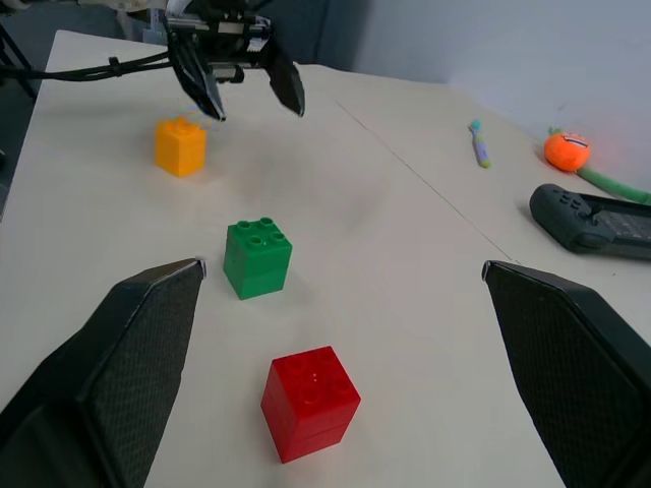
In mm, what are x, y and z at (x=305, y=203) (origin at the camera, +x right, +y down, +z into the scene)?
(-13, -34, 364)

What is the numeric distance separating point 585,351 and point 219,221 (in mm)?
279

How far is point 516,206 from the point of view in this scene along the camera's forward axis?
0.48m

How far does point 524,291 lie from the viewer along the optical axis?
8.3cm

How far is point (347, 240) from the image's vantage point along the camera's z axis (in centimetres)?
33.4

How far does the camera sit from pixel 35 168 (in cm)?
31.2

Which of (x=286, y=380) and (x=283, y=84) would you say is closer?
(x=286, y=380)

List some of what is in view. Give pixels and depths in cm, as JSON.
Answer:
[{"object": "red cube", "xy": [308, 402], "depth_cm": 16.4}]

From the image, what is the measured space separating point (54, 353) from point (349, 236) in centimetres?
28.7

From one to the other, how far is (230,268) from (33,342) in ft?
0.36

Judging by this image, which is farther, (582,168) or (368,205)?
(582,168)

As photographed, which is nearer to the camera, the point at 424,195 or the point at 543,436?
the point at 543,436

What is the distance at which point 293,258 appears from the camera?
29.9 cm

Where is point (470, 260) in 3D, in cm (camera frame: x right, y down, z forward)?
(13.2, 1.7, 35.5)

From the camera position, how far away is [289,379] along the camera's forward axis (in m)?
0.17

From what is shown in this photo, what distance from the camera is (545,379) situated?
75 millimetres

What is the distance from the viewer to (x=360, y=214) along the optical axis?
1.223ft

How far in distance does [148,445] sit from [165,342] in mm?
18
